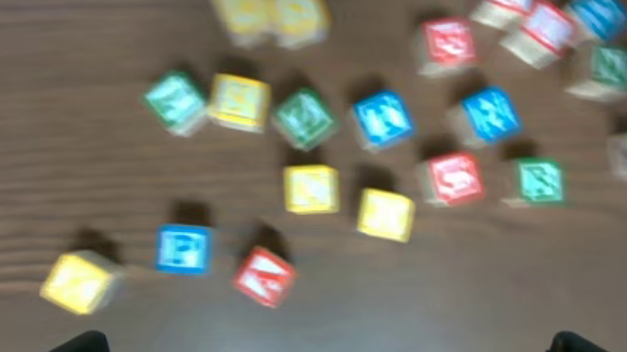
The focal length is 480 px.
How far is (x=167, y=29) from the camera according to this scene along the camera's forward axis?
0.354 meters

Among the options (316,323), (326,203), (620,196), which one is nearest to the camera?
(326,203)

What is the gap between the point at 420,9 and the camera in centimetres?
36.9

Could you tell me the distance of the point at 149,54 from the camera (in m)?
0.351

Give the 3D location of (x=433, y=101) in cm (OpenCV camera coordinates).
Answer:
(9.2, -5.7, 36.4)

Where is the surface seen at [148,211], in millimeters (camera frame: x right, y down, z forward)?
(-118, 25, 342)

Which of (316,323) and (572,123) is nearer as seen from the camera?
(316,323)

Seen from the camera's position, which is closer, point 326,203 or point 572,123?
point 326,203

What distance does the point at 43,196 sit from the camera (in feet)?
1.108

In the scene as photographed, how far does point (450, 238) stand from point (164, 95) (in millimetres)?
230

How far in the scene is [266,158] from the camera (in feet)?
1.152

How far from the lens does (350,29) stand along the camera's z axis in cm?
36.4

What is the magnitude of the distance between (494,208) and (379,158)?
0.319 ft

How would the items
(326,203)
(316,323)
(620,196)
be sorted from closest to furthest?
(326,203) < (316,323) < (620,196)

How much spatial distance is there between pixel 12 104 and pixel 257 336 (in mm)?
241

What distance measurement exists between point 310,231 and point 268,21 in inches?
5.98

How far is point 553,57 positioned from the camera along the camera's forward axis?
37.4 cm

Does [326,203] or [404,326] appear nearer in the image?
[326,203]

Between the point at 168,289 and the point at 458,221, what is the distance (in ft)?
0.719

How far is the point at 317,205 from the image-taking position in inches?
12.66

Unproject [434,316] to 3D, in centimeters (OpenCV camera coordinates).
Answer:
(9.1, 10.5, 35.0)

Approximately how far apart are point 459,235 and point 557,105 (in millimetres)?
130

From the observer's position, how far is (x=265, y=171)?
0.350 metres
